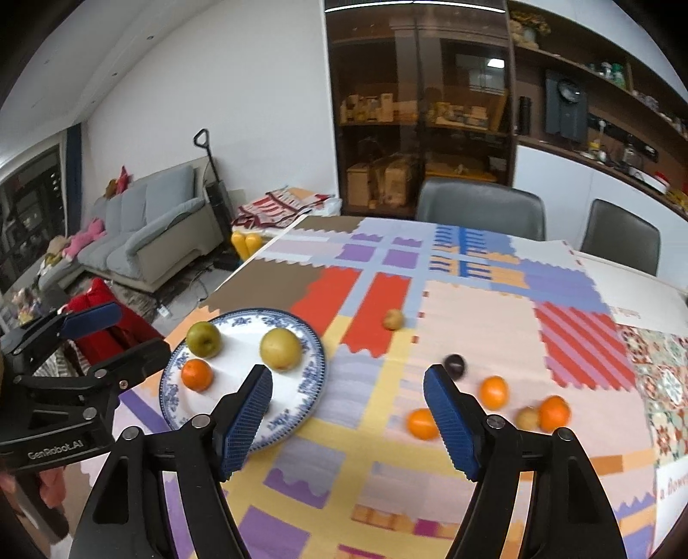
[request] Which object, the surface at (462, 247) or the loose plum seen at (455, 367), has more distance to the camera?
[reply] surface at (462, 247)
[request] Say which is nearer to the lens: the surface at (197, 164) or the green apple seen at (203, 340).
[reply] green apple seen at (203, 340)
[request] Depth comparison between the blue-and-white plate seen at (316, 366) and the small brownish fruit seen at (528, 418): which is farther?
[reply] blue-and-white plate
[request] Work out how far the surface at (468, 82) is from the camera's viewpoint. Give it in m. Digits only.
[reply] 0.867
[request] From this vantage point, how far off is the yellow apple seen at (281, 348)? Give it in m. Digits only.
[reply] 0.272
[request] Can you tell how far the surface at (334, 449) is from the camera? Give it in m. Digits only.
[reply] 0.220
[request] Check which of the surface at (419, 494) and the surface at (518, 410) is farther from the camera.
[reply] surface at (518, 410)
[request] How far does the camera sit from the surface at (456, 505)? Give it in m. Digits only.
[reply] 0.161
